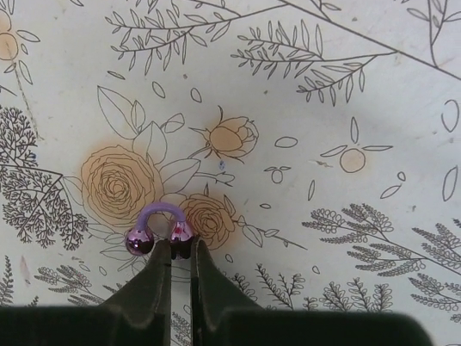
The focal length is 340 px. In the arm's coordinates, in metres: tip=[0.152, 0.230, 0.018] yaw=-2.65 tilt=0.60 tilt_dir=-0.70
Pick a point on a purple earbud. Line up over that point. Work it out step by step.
Purple earbud: at (138, 241)
Spot straight below the gripper: (186, 241)
Offset right in the picture: about -0.019 m
Offset up in the picture: about 0.003 m
Picture right, in the arm's axes = (cos(yaw), sin(yaw)) = (cos(-2.65), sin(-2.65)) = (-0.882, -0.472)
Picture up, in the arm's axes = (-sin(yaw), cos(yaw)) = (0.472, -0.882)
Move = offset right * picture right + offset up * picture up = -0.019 * (-0.882, -0.472) + 0.003 * (0.472, -0.882) = (0.018, 0.006) m
Goal = tip + move = (0.152, 0.230) + (0.018, 0.006) = (0.170, 0.236) m
Length of the move = sqrt(0.018^2 + 0.006^2) = 0.019 m
Lined up before moving (within 0.02 m)? 0.019 < 0.02, so yes
